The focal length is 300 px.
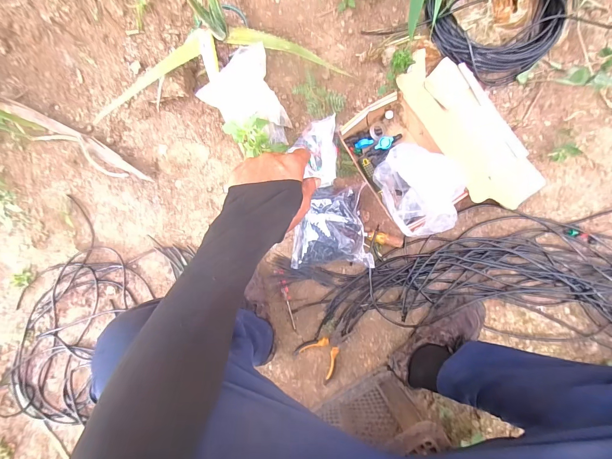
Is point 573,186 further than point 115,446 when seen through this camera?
Yes

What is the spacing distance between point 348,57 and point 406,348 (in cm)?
75.8

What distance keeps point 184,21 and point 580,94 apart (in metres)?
1.05

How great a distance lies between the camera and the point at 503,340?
72.1 centimetres

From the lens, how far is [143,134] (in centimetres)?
80.6

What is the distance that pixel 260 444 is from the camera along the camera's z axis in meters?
0.30

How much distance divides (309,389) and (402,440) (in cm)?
32.8

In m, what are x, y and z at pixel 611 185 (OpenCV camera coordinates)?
(0.755, -0.109, 0.739)

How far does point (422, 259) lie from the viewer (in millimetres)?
699

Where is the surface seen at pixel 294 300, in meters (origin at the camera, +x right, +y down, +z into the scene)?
(-0.028, 0.179, 0.748)

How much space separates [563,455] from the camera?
34.2 centimetres

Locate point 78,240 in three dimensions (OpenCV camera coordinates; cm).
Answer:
(-59.0, 2.8, 77.5)

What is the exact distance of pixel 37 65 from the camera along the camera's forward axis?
32.58 inches

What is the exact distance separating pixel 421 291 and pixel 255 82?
650 millimetres

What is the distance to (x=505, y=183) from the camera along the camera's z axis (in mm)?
724

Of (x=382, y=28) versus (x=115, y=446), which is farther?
(x=382, y=28)

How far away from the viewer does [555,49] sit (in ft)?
2.55

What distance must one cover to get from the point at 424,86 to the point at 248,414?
31.54 inches

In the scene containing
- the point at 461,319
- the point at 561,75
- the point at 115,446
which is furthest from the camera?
the point at 561,75

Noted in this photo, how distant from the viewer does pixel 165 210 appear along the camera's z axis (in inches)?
30.71

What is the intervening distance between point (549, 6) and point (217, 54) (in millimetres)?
830

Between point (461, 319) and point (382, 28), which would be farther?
point (382, 28)

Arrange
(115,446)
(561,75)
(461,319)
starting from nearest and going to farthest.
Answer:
(115,446) < (461,319) < (561,75)
